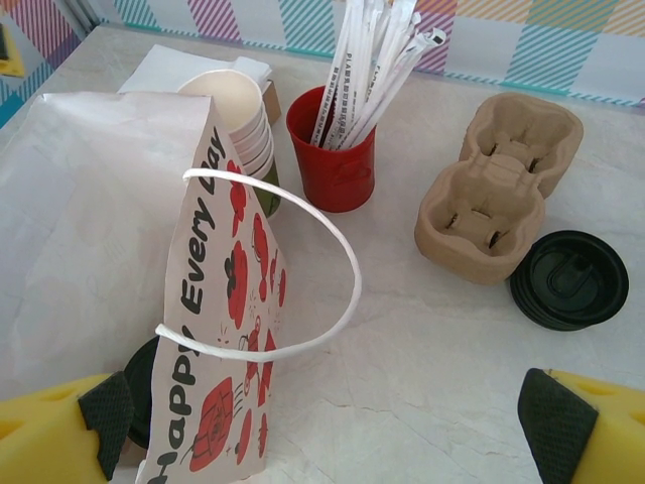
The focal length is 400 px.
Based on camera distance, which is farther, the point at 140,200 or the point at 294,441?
the point at 294,441

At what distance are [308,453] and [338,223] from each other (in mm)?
252

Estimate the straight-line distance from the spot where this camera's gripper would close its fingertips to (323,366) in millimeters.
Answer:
329

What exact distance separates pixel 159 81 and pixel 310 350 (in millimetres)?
424

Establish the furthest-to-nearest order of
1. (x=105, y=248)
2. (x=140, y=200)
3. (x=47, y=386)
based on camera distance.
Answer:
(x=140, y=200), (x=105, y=248), (x=47, y=386)

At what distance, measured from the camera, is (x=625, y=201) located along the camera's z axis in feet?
1.501

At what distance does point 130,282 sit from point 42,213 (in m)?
0.103

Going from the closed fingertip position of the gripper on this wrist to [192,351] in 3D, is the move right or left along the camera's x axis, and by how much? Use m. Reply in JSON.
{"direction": "left", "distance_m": 0.062}

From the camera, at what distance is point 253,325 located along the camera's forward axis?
12.04 inches

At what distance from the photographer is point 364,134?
40.9 cm

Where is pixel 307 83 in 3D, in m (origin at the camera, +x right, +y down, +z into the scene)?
(-0.015, -0.246, 0.608)

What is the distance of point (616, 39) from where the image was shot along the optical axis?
48.1 cm

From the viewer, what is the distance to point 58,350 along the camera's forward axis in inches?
10.51

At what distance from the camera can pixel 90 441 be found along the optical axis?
0.079 m

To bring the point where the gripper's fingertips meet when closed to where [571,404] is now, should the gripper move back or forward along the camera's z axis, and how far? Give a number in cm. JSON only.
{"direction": "back", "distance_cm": 1.8}

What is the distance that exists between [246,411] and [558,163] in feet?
1.202

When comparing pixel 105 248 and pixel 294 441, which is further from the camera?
pixel 294 441

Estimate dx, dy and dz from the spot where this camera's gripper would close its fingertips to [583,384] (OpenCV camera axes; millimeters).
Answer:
(53, -6, -12)

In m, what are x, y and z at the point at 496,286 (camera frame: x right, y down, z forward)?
(0.193, 0.047, 0.427)

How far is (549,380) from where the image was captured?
82 millimetres

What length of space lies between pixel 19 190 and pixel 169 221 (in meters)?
0.137

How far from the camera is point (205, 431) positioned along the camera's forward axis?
201mm

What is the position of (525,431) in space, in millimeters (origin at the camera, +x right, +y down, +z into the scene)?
(49, 44, 92)

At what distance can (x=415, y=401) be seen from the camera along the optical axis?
1.256ft

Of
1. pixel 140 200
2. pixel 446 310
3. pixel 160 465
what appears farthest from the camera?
pixel 446 310

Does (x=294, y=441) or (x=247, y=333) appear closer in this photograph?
(x=247, y=333)

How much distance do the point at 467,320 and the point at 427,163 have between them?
0.684ft
